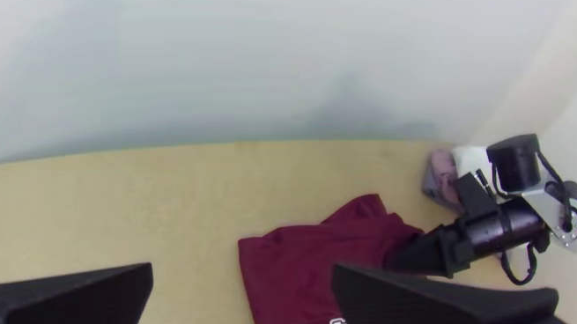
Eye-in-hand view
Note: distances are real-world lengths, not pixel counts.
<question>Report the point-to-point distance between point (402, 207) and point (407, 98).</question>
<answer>26.8 cm</answer>
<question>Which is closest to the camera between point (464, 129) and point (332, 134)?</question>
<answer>point (332, 134)</answer>
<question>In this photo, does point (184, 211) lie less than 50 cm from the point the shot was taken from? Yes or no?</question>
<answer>yes</answer>
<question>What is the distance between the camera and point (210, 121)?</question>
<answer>52.4 cm</answer>
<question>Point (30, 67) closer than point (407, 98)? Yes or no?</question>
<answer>yes</answer>
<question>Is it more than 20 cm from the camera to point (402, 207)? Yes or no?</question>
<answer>yes</answer>
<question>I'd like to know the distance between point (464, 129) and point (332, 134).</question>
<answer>57.0 cm</answer>
